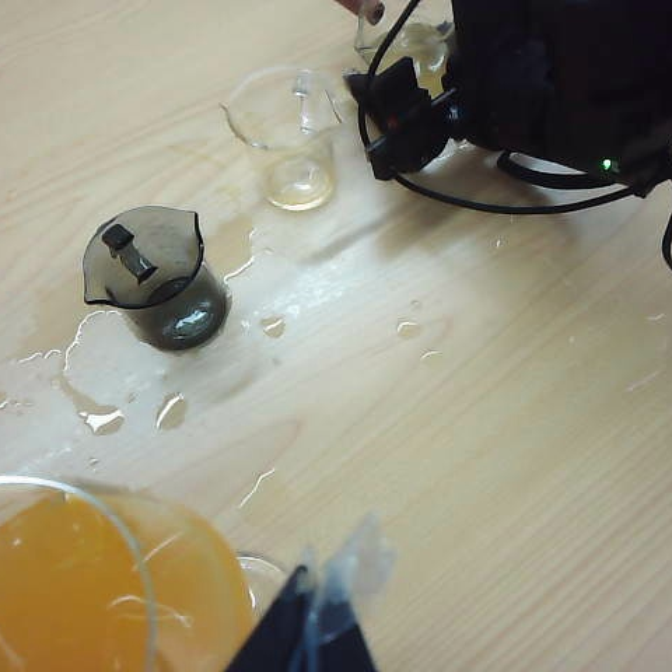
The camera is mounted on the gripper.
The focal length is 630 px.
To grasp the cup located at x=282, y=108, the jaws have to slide left.
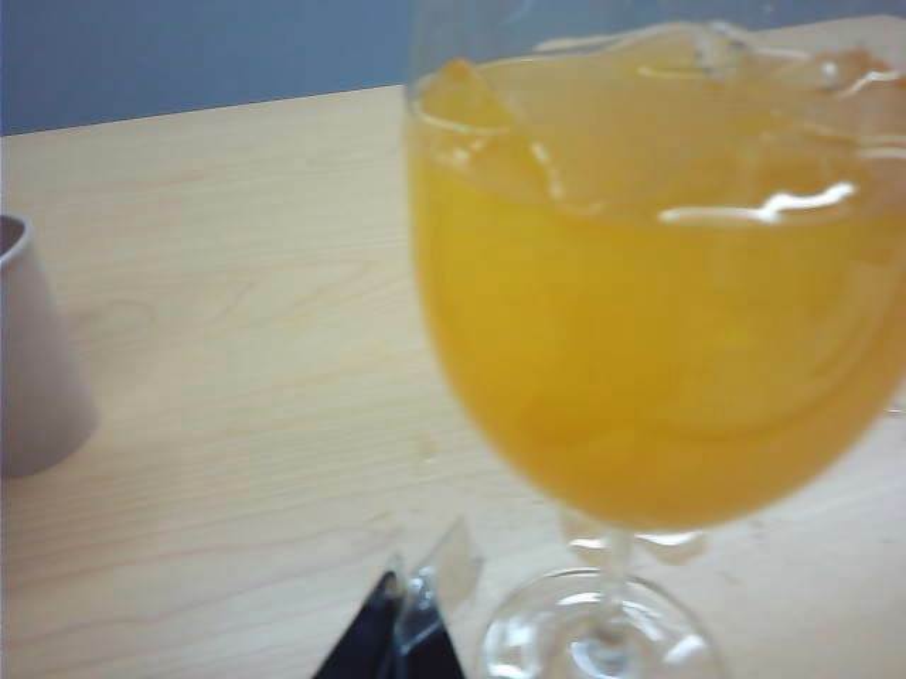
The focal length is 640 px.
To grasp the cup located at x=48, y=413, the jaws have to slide left.
